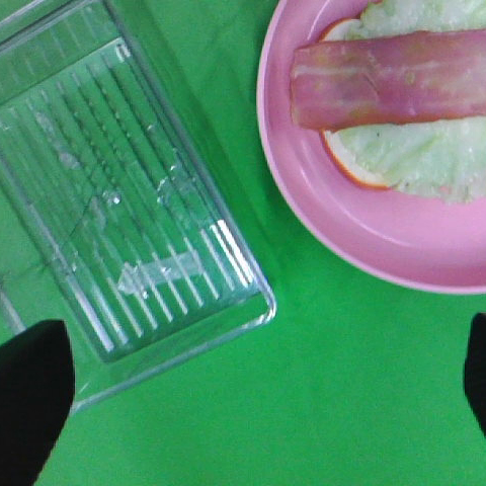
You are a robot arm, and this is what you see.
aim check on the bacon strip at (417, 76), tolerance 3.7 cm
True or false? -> false
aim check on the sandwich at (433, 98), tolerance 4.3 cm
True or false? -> false
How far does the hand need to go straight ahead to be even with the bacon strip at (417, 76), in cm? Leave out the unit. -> 15.4
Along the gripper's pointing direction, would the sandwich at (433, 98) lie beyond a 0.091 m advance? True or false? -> true
